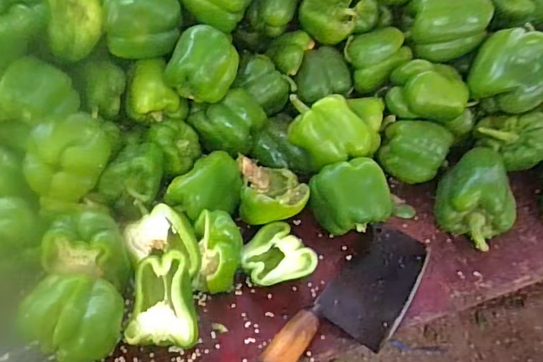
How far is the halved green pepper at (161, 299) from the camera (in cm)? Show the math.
Edge pixels: (168, 249), (168, 347)
Real size ~ 10.8 cm
Apparent size = 347 - 249 = 98 px
Focal length ~ 480 px
Depth = focal length * real size / apparent size = 480 * 10.8 / 98 = 52.9 cm
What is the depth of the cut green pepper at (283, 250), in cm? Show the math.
Edge pixels: (240, 256), (318, 256)
Real size ~ 9.5 cm
Apparent size = 318 - 240 = 78 px
Depth = focal length * real size / apparent size = 480 * 9.5 / 78 = 58.5 cm
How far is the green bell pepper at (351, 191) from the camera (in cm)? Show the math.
Edge pixels: (309, 202), (393, 202)
Real size ~ 10.9 cm
Apparent size = 393 - 309 = 84 px
Depth = focal length * real size / apparent size = 480 * 10.9 / 84 = 62.3 cm
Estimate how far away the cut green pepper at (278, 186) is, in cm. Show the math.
Edge pixels: (240, 191), (310, 191)
Real size ~ 9.2 cm
Apparent size = 310 - 240 = 70 px
Depth = focal length * real size / apparent size = 480 * 9.2 / 70 = 63.1 cm
